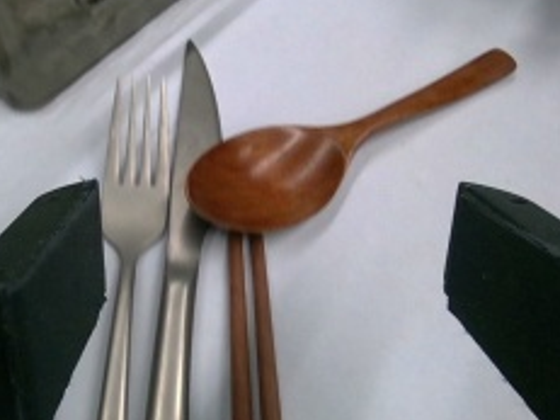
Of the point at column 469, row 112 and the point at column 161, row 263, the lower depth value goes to the point at column 161, row 263.
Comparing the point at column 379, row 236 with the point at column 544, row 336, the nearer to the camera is the point at column 544, row 336.
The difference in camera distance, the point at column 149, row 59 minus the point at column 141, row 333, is 70 mm.
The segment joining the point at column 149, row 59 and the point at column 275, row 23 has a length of 69 mm.
